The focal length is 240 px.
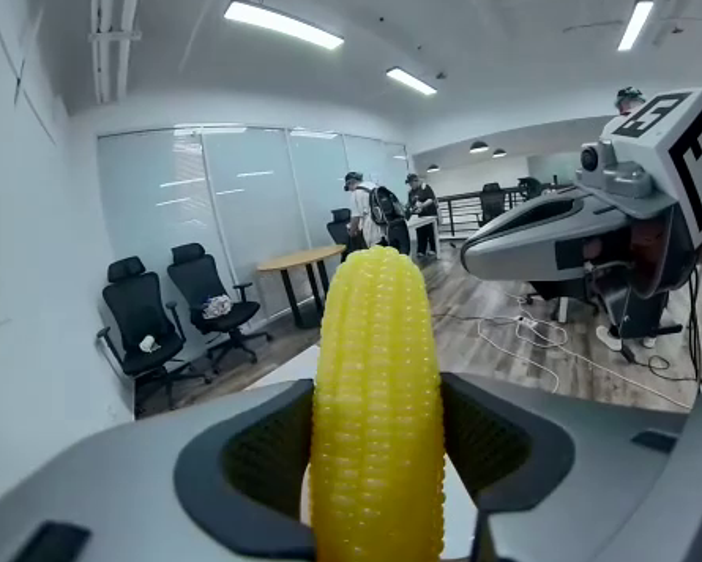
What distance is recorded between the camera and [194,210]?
7.025 ft

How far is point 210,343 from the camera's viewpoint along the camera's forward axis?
233.1 centimetres

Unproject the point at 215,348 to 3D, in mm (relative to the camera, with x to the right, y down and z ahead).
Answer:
(-1376, 689, 2228)

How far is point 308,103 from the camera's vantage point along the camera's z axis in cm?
291.4

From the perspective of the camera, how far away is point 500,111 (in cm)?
326.5

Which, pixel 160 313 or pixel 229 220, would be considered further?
pixel 229 220

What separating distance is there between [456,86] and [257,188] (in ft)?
13.90

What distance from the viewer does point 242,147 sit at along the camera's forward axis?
2391 millimetres

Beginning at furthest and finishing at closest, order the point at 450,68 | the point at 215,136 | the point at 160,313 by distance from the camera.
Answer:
the point at 450,68
the point at 215,136
the point at 160,313

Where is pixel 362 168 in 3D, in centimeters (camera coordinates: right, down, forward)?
(17.2, -195.0, 381.7)

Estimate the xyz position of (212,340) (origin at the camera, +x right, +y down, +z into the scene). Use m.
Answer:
(-1.469, 0.636, 2.325)

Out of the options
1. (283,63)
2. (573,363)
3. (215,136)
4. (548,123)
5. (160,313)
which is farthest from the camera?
(548,123)

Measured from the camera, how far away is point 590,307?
150.7 cm

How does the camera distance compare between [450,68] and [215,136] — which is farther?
[450,68]

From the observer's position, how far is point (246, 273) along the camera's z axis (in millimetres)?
2629

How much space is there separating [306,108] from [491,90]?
3.42 meters

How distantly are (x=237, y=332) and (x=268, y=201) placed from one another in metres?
1.56

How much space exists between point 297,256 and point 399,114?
4.28 m

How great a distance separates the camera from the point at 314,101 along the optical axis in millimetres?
2992

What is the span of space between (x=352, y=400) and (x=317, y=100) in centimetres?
407.8

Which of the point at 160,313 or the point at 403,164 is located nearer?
the point at 160,313

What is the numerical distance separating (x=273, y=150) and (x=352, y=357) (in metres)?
3.23

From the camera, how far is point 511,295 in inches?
84.89
